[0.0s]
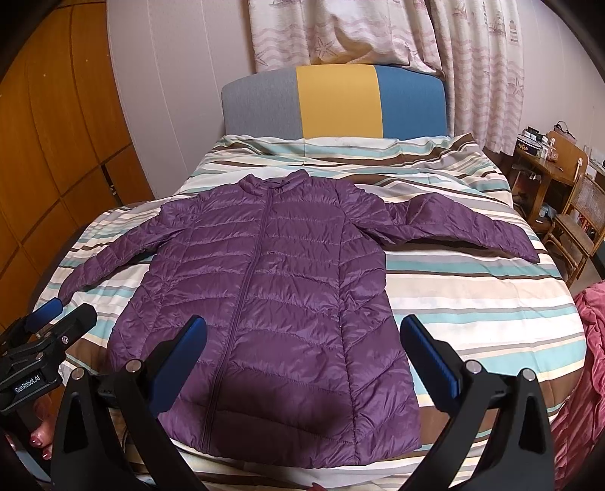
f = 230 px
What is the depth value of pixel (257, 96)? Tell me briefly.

Pixel (257, 96) is at a depth of 907 mm.

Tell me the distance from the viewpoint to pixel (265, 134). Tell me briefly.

The distance from the camera to pixel (265, 134) is 993 mm.

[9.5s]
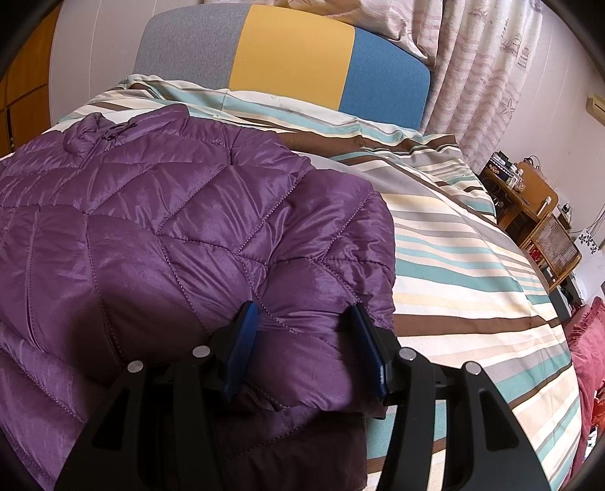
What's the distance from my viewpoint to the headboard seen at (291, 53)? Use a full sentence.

The distance from the camera to the headboard seen at (291, 53) is 546 mm.

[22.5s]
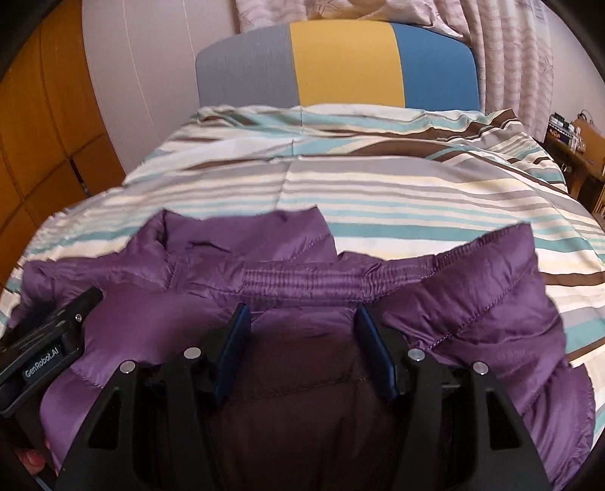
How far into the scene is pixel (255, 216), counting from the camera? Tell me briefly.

From the lens, pixel (255, 216) is about 198 mm away.

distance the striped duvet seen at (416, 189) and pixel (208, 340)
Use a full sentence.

Measured point to point, the striped duvet seen at (416, 189) and pixel (208, 340) are 247 mm apart.

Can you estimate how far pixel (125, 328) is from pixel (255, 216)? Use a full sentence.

The vector from pixel (255, 216) to pixel (125, 328) has a length of 139 mm.

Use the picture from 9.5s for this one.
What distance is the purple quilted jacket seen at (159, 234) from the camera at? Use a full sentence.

The z-distance from the camera to the purple quilted jacket seen at (159, 234) is 113 mm.

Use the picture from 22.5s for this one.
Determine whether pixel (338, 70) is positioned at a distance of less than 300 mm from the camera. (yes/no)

no

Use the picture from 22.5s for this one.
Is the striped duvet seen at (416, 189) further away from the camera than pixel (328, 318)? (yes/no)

yes

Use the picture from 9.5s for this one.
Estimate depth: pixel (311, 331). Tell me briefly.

Pixel (311, 331) appears at a camera distance of 104 mm.

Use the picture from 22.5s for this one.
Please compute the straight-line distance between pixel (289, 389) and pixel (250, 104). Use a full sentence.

Pixel (250, 104) lies at a distance from pixel (289, 389) of about 861 mm.

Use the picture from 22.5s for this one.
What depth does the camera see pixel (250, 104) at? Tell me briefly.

Pixel (250, 104) is at a depth of 689 mm.

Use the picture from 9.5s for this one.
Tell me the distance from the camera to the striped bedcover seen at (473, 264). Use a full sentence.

The camera's distance to the striped bedcover seen at (473, 264) comes out to 204 mm.

